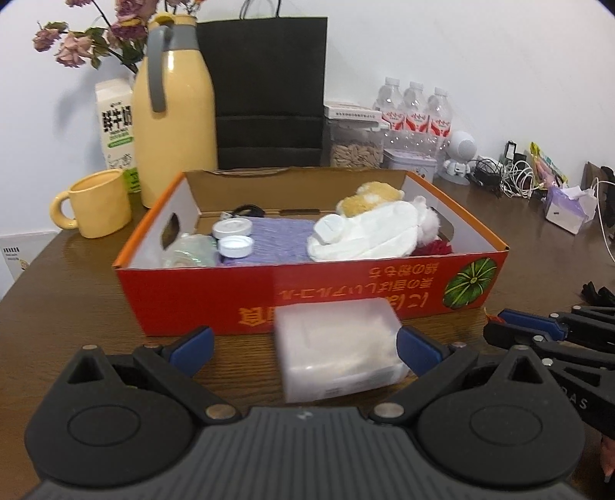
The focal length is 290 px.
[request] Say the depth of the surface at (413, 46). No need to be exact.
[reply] approx. 50 cm
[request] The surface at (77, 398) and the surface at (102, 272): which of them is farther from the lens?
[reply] the surface at (102, 272)
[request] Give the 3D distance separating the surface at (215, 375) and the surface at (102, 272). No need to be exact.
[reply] approx. 21 cm
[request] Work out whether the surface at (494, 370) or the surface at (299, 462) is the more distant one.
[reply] the surface at (494, 370)
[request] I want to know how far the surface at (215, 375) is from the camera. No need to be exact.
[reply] approx. 19 cm
